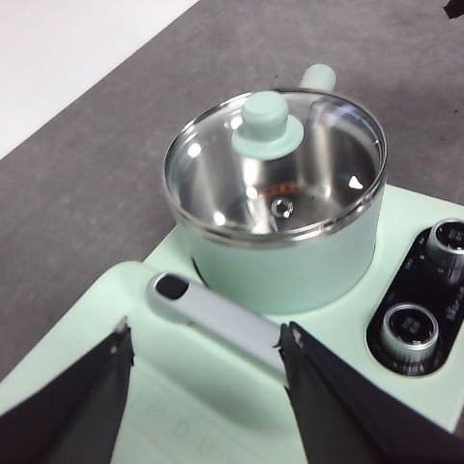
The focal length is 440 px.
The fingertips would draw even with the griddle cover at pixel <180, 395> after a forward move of 11.6 centimeters.
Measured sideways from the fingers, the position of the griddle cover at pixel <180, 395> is 1.8 centimeters left.
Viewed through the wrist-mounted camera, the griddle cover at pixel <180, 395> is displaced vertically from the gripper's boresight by 12.1 centimeters down.
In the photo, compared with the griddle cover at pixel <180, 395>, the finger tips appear higher.
